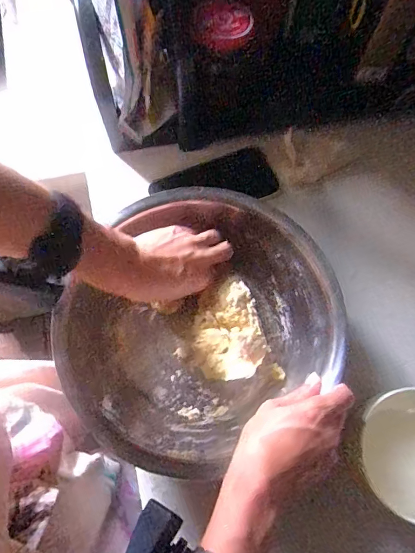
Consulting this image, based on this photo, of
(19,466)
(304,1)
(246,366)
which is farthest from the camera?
(304,1)

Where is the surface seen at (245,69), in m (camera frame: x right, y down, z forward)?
(0.044, -0.245, 0.495)

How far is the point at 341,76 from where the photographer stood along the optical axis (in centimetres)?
51.2

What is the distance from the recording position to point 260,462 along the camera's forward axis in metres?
0.31

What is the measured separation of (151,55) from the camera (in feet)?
1.44

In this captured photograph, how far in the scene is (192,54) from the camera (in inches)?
18.08

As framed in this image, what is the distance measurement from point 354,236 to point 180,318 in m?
0.26

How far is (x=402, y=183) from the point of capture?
0.53m

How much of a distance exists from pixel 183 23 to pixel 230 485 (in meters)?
0.44

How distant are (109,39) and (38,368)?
0.35 m

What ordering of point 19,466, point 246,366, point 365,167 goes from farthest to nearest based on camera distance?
point 365,167
point 246,366
point 19,466

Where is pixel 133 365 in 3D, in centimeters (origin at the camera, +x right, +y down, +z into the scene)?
(-8.0, 9.6, 45.1)

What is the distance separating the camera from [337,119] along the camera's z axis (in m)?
0.53

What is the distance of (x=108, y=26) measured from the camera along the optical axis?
1.355 feet

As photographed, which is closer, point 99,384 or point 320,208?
point 99,384

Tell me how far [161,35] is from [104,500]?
0.49 metres

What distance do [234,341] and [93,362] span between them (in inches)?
6.05

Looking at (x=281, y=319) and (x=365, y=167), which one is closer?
(x=281, y=319)

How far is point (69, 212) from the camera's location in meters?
0.32

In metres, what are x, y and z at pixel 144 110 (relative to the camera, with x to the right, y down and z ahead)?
(-0.073, -0.190, 0.481)

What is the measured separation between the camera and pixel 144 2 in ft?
1.31

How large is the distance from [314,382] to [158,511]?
0.17 metres
